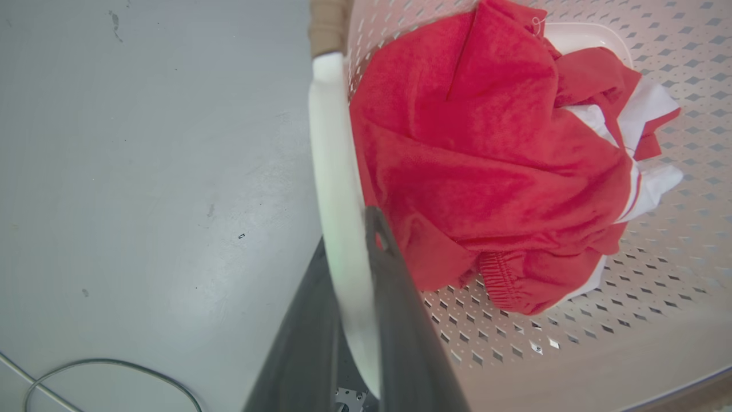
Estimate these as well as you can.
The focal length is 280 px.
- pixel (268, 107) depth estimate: 42 cm
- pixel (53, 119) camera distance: 40 cm
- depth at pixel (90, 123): 41 cm
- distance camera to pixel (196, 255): 44 cm
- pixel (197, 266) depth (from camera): 43 cm
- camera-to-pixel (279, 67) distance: 42 cm
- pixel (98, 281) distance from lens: 44 cm
